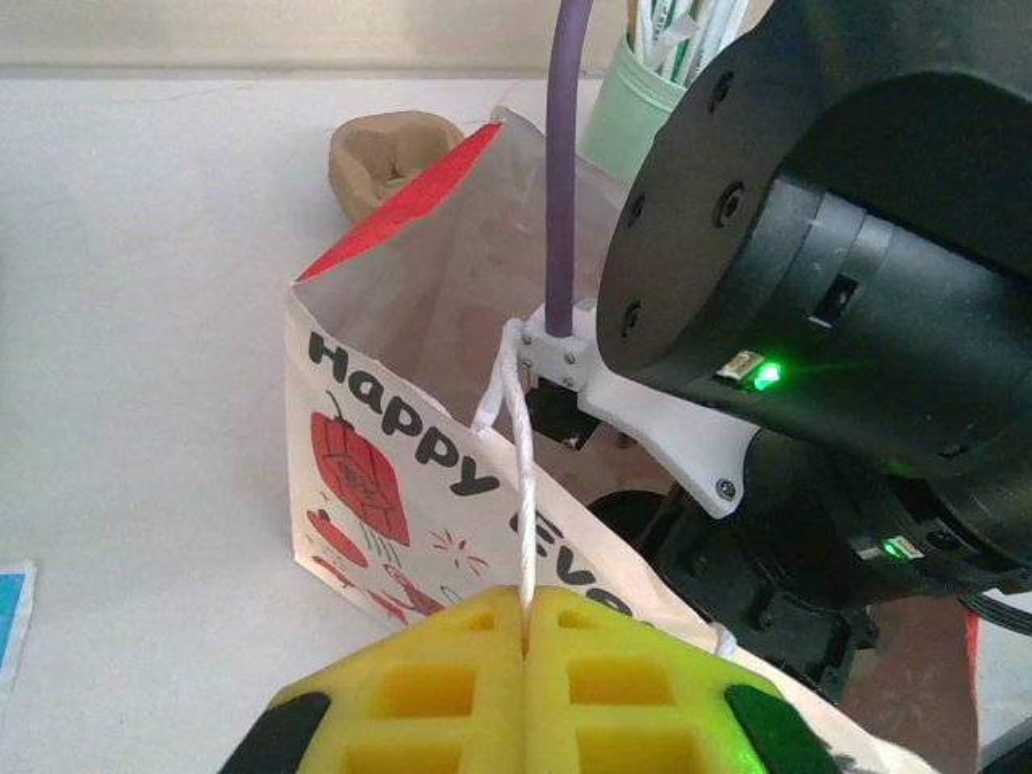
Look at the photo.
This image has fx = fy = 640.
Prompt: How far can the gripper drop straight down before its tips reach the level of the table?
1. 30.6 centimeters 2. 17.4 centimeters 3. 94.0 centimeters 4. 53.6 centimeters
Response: 1

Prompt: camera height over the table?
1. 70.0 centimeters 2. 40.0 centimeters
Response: 2

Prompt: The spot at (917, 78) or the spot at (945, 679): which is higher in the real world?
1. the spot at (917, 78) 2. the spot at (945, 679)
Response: 1

